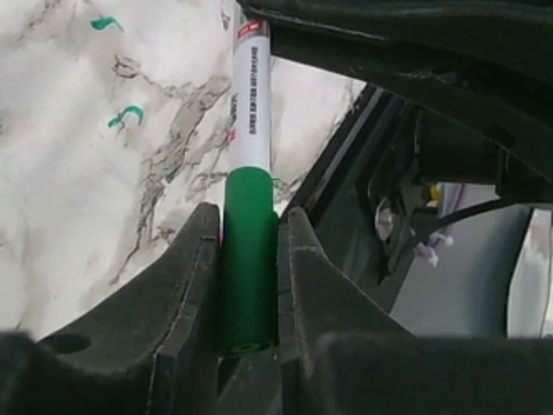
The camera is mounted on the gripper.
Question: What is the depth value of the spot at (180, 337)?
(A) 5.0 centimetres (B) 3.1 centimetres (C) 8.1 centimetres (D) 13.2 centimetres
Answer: C

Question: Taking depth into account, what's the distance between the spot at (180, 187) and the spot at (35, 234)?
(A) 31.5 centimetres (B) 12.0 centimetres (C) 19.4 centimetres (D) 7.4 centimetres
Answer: D

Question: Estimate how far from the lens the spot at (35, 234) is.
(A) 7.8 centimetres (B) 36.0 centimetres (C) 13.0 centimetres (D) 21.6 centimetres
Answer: D

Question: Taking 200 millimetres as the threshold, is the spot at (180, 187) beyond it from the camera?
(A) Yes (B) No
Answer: A

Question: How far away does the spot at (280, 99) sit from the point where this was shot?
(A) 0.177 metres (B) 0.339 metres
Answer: B

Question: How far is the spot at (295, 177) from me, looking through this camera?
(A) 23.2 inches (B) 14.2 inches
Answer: B

